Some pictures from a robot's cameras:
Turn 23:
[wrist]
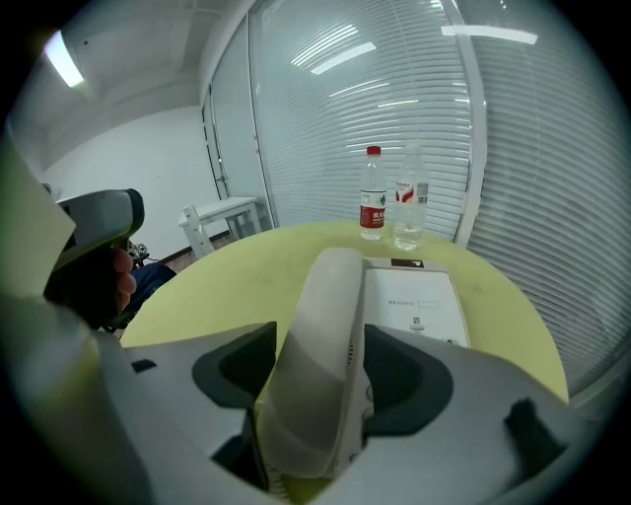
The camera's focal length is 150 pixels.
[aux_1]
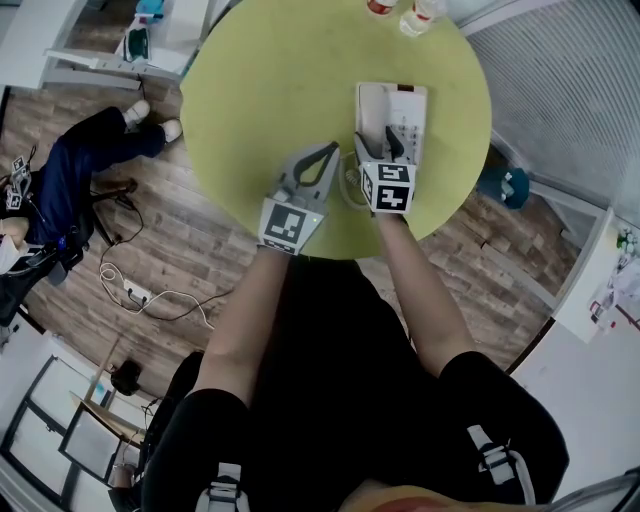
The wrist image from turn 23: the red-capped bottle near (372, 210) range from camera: 0.340 m
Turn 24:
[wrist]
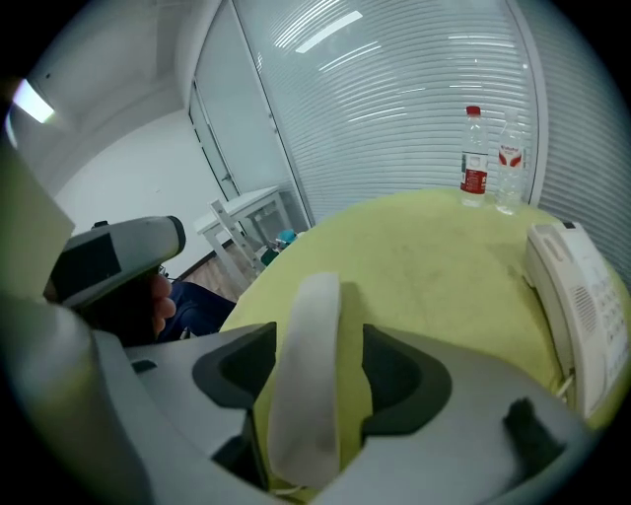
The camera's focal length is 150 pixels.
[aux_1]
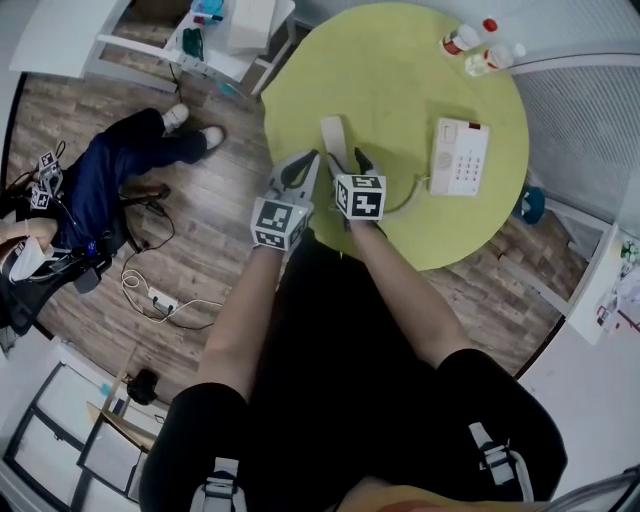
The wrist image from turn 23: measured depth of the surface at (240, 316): 0.207 m
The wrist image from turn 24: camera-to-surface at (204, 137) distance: 1.438 m
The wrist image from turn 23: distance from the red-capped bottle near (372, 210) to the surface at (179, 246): 3.331 m
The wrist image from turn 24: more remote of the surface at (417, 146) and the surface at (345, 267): the surface at (417, 146)
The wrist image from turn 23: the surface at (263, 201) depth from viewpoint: 1.114 m
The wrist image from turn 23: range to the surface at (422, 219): 0.283 m
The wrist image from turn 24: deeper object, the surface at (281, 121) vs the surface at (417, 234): the surface at (281, 121)
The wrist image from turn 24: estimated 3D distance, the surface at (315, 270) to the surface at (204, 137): 2.514 m
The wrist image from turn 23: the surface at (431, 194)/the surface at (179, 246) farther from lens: the surface at (179, 246)
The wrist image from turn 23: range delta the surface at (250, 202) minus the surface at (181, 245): -1.139 m
